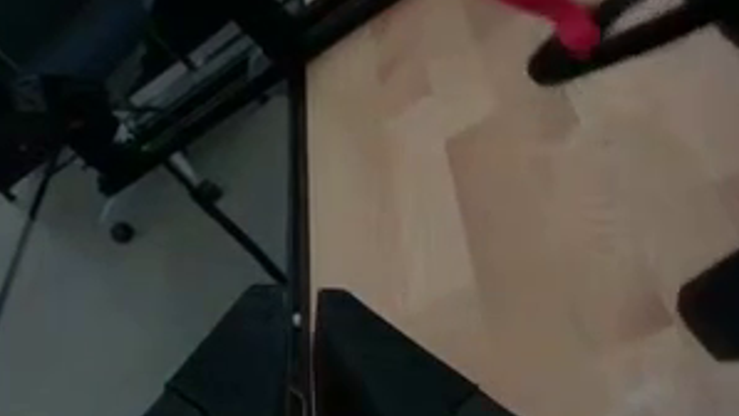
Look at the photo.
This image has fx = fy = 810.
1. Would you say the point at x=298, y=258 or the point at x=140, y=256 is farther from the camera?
the point at x=140, y=256
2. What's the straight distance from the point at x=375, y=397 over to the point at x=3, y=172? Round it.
3.7 meters
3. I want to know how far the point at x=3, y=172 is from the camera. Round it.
3.4 meters
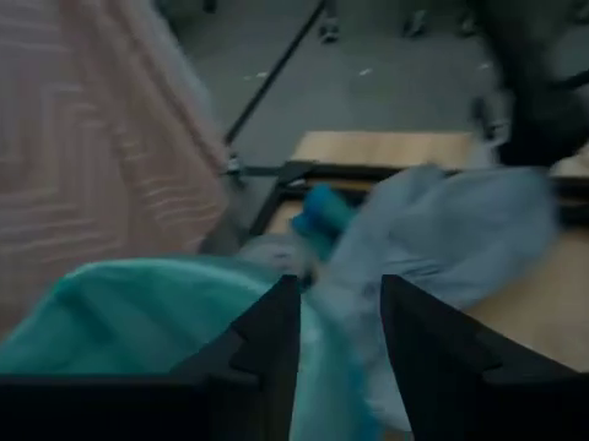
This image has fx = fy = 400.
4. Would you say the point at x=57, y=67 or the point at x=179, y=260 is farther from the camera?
the point at x=57, y=67
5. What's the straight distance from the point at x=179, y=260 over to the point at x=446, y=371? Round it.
0.2 meters
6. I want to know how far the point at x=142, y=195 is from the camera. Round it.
1.2 meters
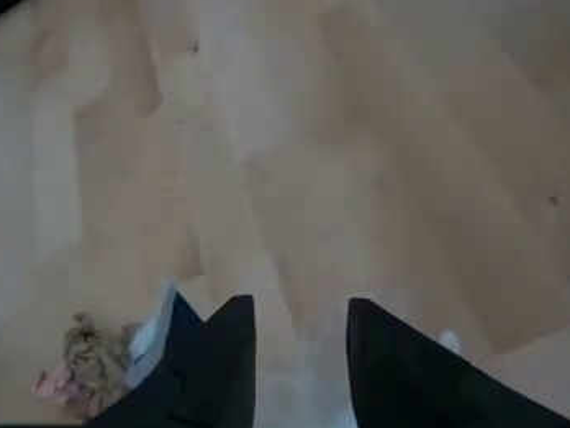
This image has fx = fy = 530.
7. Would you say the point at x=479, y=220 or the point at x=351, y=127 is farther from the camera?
the point at x=351, y=127
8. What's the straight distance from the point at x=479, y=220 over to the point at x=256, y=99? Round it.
0.2 meters
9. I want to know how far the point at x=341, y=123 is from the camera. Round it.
0.3 meters
